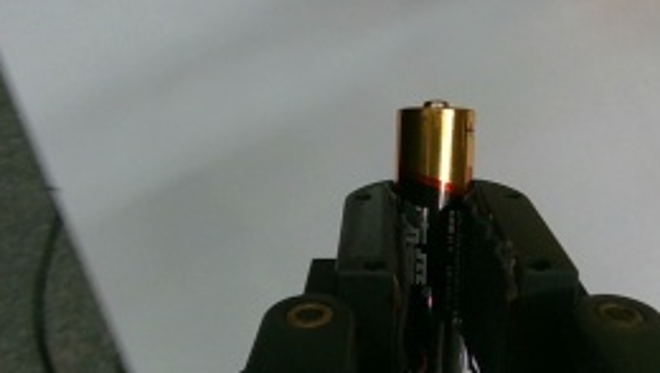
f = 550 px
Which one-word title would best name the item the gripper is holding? Battery
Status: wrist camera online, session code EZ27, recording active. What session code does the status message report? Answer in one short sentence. The session code is EZ27.
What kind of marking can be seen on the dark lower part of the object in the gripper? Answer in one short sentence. It has pale printed lettering running along it.
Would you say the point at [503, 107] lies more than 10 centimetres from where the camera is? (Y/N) Y
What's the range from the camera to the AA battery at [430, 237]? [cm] 9.2 centimetres
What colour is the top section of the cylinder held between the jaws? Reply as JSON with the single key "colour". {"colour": "gold"}
